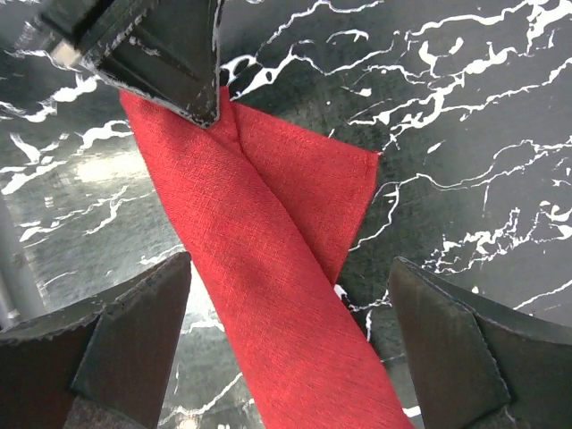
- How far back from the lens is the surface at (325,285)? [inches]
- About 8.4 inches.
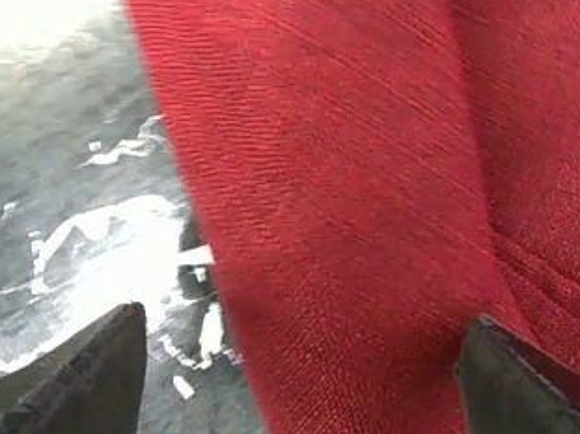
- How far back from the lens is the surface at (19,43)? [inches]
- About 6.4 inches.
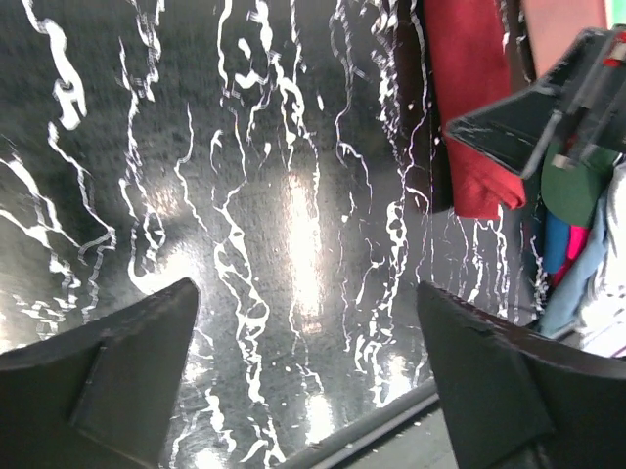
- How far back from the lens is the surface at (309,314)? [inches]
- About 12.4 inches.
